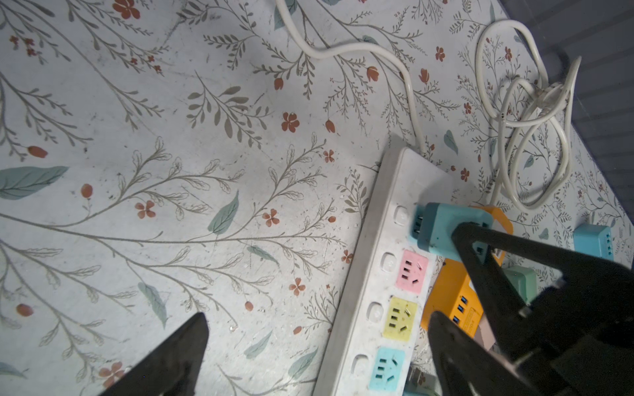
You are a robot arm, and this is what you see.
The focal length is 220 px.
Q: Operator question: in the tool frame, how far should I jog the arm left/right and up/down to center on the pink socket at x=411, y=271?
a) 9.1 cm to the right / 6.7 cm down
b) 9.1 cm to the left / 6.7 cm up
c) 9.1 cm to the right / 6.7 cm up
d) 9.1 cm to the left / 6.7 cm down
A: a
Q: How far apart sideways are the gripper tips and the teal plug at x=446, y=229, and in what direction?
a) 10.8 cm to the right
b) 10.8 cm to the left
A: a
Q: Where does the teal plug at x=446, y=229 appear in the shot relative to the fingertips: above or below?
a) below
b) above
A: b
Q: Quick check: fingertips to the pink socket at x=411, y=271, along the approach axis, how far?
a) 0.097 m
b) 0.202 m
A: a
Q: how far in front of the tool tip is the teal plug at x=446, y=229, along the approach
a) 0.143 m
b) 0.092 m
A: b
